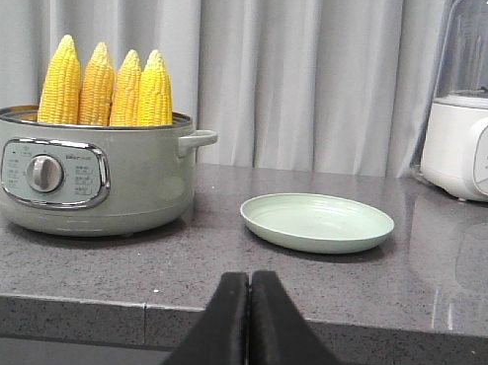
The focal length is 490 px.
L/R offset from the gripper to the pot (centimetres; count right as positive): -18.8
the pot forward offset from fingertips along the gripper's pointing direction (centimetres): 38.9
